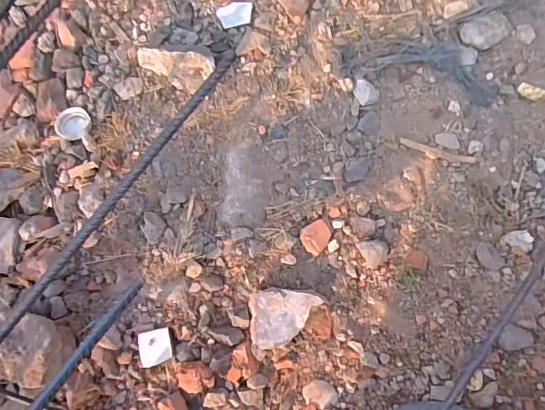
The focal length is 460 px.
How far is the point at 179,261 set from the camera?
502 mm

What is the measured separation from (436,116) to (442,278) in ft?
0.60

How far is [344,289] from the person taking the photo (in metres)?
0.50

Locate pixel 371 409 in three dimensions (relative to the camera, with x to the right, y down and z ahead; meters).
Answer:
(0.100, 0.207, 0.464)

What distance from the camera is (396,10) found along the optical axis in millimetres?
552

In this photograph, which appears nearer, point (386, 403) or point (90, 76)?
point (386, 403)

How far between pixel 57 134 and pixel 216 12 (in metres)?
0.24

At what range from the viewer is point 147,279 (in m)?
0.51

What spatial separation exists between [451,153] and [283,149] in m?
0.18

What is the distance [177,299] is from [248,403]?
5.18 inches

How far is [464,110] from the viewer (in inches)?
21.05

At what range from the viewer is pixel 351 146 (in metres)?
0.52

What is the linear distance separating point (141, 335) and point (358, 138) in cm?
32.0

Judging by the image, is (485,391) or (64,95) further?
(64,95)

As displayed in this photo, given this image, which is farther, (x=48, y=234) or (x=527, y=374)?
(x=48, y=234)

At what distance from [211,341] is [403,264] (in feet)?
0.73

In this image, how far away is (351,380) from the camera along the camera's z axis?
1.555 ft

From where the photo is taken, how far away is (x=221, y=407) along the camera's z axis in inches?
18.76

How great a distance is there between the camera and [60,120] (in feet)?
1.79

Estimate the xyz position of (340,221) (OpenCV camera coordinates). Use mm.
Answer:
(75, 18, 511)

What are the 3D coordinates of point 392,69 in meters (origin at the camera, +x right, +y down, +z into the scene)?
(0.136, -0.153, 0.539)
